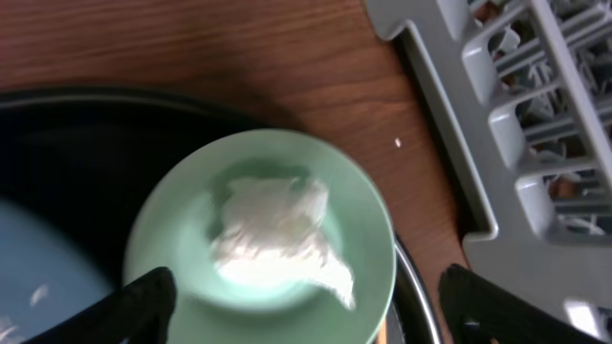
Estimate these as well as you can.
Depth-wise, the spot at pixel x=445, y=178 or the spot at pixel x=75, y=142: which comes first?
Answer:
The spot at pixel x=75, y=142
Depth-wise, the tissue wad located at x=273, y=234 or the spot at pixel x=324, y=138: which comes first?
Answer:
The tissue wad located at x=273, y=234
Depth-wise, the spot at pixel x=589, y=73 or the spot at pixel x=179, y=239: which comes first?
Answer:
The spot at pixel x=179, y=239
